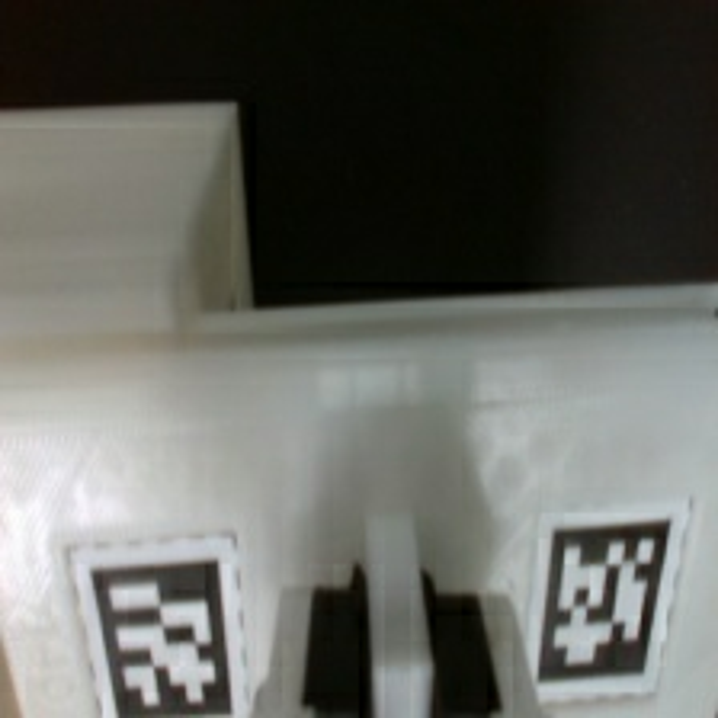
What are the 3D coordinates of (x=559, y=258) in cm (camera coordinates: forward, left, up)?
(13.3, -5.1, 1.4)

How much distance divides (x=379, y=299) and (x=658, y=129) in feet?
0.24

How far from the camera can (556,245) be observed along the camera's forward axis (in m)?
0.13

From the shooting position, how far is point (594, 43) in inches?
4.68

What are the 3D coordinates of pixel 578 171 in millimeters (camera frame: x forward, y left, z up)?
(127, -54, 26)

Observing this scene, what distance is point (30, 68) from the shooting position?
0.369 ft

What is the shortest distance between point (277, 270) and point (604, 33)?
0.277 feet

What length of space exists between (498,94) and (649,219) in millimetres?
45

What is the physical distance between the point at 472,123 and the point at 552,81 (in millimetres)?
19

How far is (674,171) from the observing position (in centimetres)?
12.8

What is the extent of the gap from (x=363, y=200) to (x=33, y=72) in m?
0.08

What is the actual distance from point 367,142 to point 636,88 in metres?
0.07

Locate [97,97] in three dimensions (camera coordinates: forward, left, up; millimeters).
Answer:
(115, 60, 33)

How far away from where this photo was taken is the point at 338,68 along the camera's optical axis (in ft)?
0.38

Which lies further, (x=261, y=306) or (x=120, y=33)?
(x=261, y=306)

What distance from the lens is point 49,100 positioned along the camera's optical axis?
115mm

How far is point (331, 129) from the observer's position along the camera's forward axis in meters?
0.12

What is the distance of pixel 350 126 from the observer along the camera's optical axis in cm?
12.1

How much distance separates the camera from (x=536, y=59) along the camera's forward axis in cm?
11.9

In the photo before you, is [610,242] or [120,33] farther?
[610,242]
